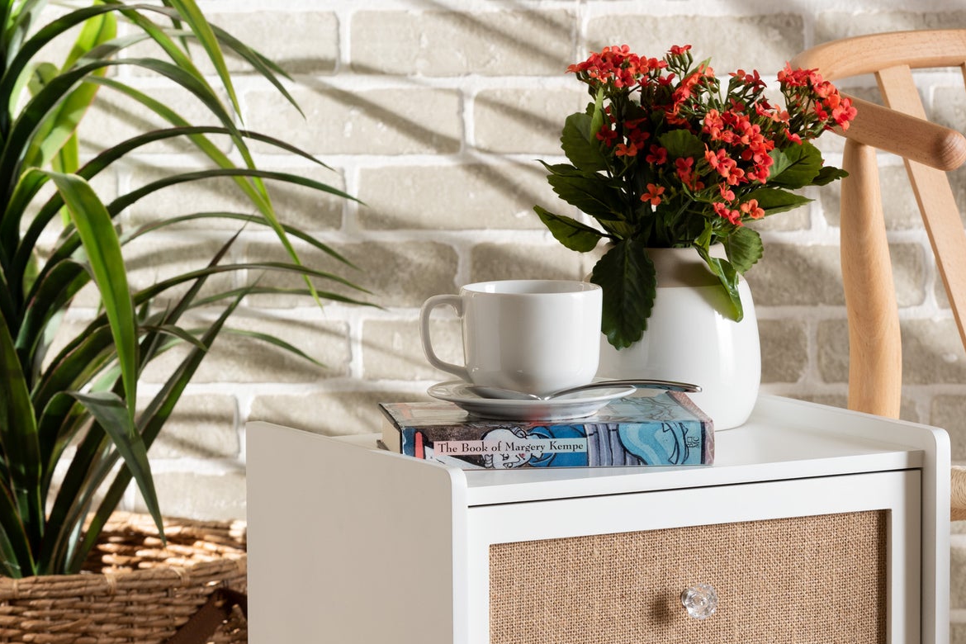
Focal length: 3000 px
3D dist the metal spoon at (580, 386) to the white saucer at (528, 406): 0.2 ft
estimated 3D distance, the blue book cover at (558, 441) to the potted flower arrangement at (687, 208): 0.8 ft
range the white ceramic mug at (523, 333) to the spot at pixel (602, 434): 0.3 ft
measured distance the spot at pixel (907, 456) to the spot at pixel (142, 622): 2.7 ft
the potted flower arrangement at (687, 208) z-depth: 7.1 ft
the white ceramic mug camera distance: 6.8 ft
